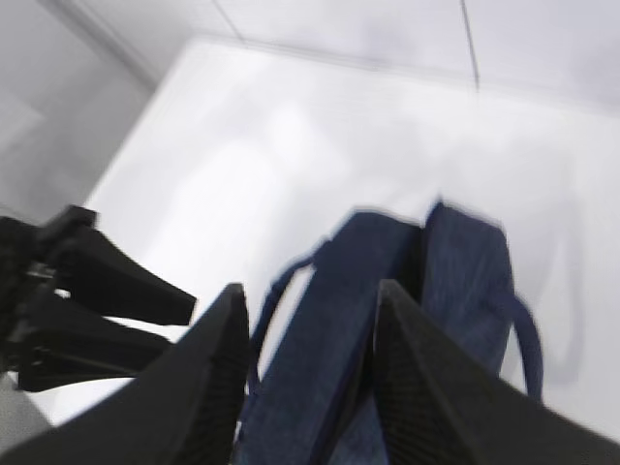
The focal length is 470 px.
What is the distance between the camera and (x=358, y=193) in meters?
0.485

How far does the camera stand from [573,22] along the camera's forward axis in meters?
0.414

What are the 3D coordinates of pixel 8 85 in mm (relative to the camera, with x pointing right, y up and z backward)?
(-650, 277, -1025)

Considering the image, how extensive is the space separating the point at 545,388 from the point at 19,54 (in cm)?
112.7

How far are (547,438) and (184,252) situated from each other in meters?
0.556

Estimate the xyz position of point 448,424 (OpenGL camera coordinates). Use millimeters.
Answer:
(18, -28, -64)

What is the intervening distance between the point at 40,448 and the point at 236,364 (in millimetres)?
51

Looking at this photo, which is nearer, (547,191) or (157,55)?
(547,191)

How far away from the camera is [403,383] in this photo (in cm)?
9.0

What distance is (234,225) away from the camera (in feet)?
1.823

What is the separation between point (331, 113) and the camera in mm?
524

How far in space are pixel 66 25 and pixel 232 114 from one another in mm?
691

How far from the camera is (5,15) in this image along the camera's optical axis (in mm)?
954

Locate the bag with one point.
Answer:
[358, 320]

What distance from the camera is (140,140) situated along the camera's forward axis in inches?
26.63

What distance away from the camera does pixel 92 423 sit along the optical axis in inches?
2.53

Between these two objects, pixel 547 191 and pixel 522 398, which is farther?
pixel 547 191
